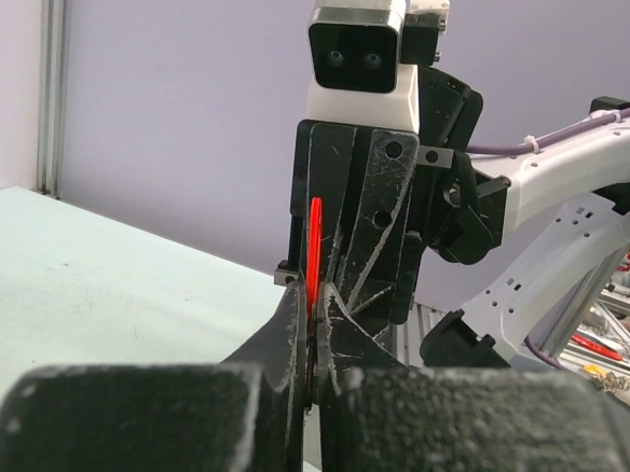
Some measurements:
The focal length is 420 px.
[INFO] the surface at (7, 320) observed depth (m): 0.491
[INFO] camera-to-surface at (133, 280) distance (m): 0.635
[INFO] depth to the surface at (557, 263) (m): 0.443
[INFO] Euclidean distance the surface at (7, 320) to the surface at (133, 280) (m): 0.171
[INFO] the surface at (339, 66) depth (m): 0.201
